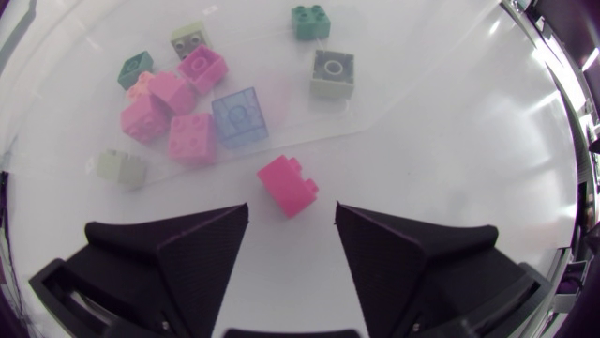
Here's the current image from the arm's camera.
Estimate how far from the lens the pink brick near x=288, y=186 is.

Around 11.2 cm.

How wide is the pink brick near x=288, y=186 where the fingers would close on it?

Close to 1.9 cm.

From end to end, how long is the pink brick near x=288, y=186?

My estimate is 3.0 cm.

